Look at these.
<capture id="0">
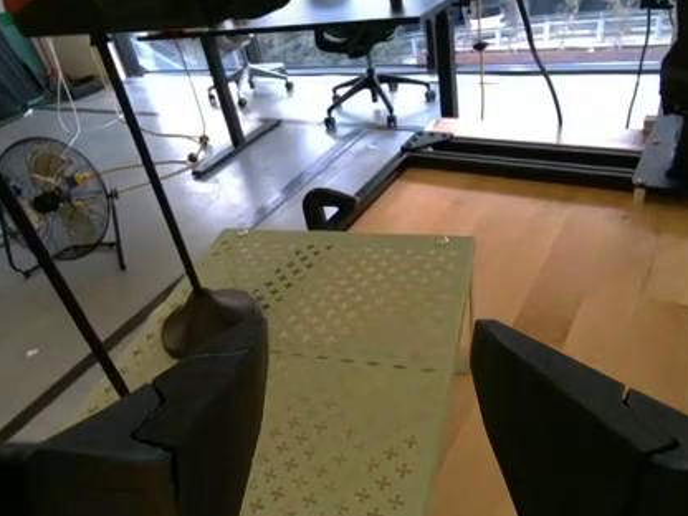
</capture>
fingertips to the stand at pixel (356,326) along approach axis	0.211 meters
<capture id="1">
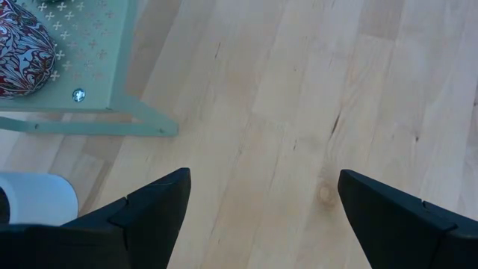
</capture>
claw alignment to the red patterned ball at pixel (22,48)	0.139 meters left, 0.056 meters up
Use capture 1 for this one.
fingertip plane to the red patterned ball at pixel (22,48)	0.052 meters
